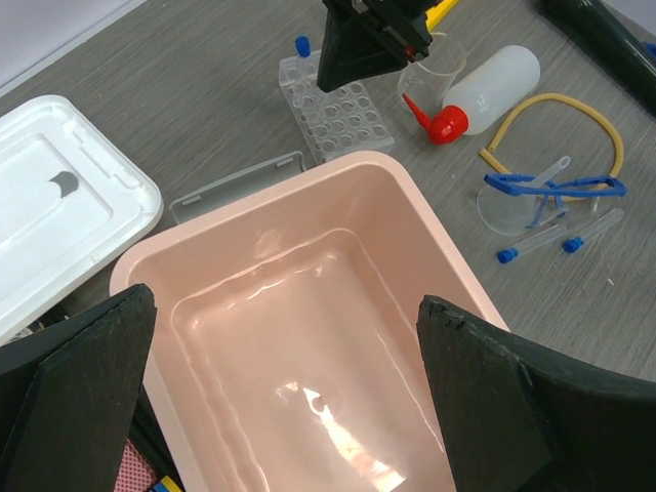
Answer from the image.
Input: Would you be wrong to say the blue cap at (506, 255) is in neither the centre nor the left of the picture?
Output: no
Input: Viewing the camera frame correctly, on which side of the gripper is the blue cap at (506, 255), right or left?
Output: right
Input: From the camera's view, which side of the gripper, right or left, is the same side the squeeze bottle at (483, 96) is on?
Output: right
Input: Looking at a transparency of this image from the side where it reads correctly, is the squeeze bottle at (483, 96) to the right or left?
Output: right
